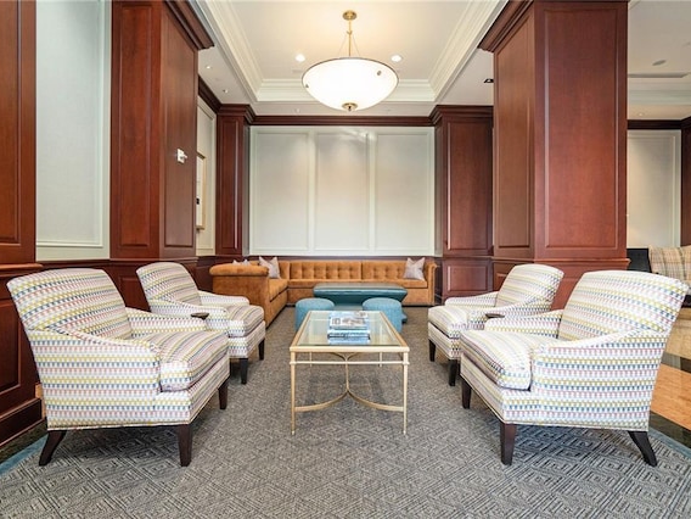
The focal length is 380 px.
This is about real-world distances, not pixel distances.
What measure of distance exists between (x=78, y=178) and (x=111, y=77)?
3.18 feet

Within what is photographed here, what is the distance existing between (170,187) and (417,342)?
2.92 metres

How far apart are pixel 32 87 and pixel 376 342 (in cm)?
245

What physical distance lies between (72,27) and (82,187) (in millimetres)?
1168

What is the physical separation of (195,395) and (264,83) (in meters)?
5.51

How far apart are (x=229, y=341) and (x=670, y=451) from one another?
270 centimetres

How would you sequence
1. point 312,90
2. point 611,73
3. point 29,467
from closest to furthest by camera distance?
point 29,467
point 611,73
point 312,90

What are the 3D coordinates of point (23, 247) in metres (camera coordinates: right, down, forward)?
(-1.80, -0.06, 2.16)

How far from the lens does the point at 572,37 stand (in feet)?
10.8

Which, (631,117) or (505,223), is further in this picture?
(631,117)

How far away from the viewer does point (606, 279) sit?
82.0 inches

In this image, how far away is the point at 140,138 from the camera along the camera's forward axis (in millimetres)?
3288

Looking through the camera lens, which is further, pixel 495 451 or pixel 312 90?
pixel 312 90

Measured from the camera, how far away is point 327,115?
6.81 m

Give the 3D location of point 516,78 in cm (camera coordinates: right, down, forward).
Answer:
(165, -174, 367)

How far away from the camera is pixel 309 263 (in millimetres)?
6940

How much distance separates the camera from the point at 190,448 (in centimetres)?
177

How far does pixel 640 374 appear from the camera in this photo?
1.77m

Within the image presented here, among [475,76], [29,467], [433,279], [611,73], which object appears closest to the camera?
[29,467]

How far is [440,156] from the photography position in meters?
6.63

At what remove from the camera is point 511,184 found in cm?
377

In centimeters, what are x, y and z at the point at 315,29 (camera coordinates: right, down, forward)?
(-35, -273, 457)

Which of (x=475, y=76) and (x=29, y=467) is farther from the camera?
(x=475, y=76)
